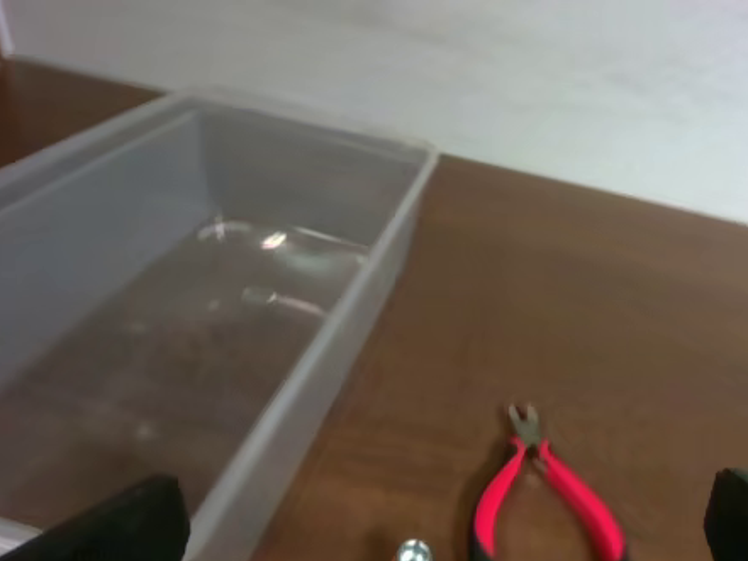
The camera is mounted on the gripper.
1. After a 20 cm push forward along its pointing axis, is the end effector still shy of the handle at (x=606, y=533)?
no
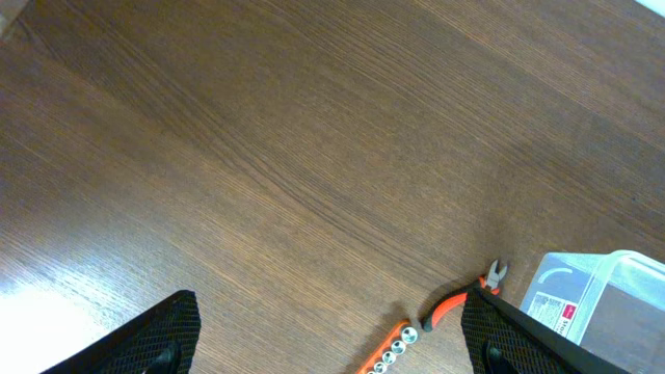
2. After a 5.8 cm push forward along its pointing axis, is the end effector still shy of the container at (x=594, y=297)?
yes
